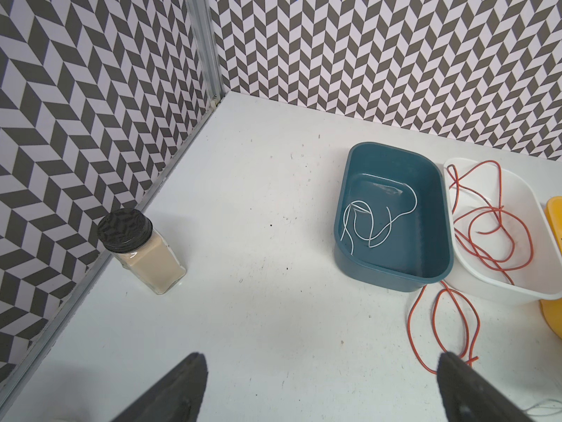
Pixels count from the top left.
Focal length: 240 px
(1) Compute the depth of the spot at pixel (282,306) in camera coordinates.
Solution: About 31.8cm.
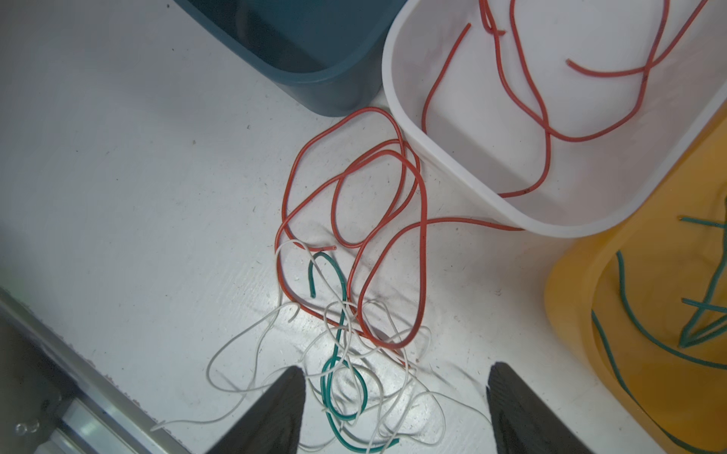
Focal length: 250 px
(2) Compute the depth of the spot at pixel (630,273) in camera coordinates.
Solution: About 18.6cm.
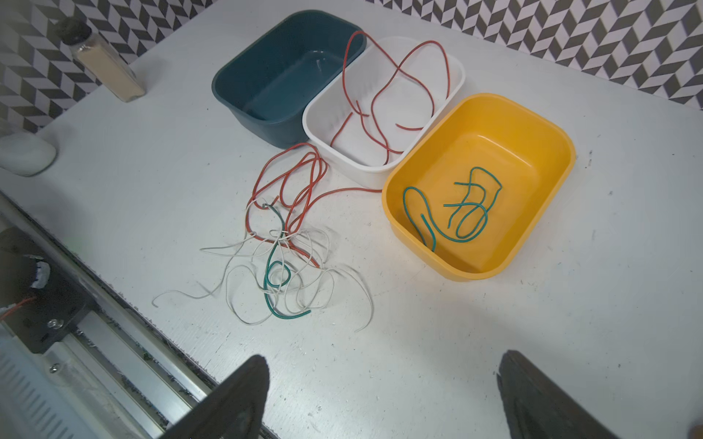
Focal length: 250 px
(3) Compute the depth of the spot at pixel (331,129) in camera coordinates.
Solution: About 40.5cm.
